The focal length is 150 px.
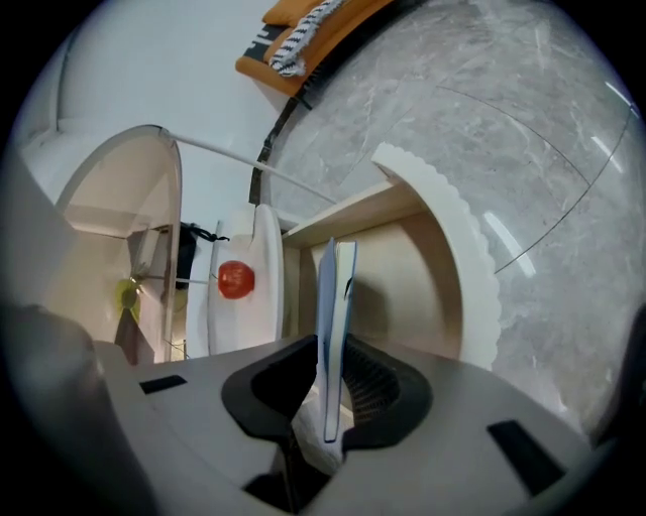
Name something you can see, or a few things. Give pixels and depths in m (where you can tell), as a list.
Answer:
- wooden drawer [425,271]: 0.169 m
- thin blue book [332,301]

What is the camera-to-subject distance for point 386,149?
11.2 cm

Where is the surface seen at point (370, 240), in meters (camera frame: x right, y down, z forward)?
(0.070, -0.029, 0.237)

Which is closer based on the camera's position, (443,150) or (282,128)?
(443,150)

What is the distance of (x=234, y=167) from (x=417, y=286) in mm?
1799

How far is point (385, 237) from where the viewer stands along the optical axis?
0.217 m

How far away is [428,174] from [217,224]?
112.0cm

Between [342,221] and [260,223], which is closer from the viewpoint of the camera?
[342,221]

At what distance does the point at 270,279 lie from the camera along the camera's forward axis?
23.0 cm

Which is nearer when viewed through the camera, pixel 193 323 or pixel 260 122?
pixel 193 323

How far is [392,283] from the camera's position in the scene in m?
0.204

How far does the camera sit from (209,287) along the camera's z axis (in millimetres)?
641

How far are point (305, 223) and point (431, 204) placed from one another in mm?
186

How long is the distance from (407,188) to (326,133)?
2.214ft

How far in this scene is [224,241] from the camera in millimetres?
825

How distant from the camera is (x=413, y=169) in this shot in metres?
0.094

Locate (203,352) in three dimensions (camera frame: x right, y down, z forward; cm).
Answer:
(-52.3, 39.9, 47.8)

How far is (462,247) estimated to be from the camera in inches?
2.72
